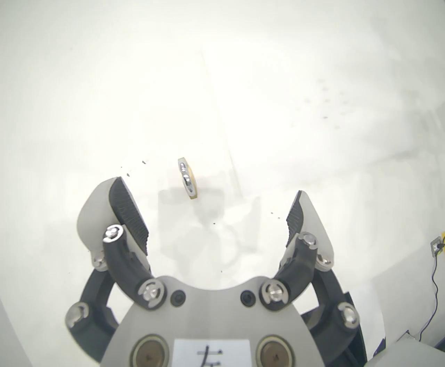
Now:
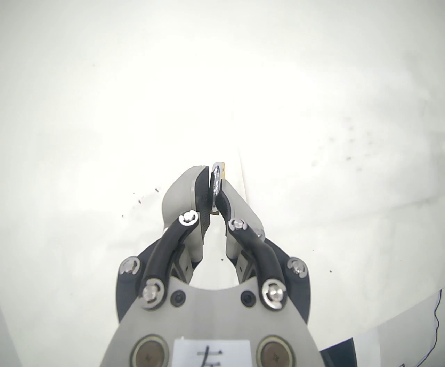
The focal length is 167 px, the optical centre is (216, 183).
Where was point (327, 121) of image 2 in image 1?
[301, 84]
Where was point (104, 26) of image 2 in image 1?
[80, 12]
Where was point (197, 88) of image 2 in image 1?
[175, 61]
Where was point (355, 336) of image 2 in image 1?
[351, 289]
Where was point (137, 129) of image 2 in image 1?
[120, 104]
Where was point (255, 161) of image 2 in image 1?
[237, 126]
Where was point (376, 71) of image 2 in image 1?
[345, 36]
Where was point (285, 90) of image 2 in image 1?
[259, 57]
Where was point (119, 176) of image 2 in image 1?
[106, 151]
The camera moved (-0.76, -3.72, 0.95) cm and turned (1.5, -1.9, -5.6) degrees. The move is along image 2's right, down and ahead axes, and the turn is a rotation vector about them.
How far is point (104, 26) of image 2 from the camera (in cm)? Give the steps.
Same point in image 1: (80, 12)
Lens distortion: too large to triangulate
Estimated depth ≈ 19.0 cm
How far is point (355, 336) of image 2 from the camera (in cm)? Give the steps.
Same point in image 1: (351, 289)
Lens distortion: too large to triangulate
Estimated depth ≈ 21.7 cm
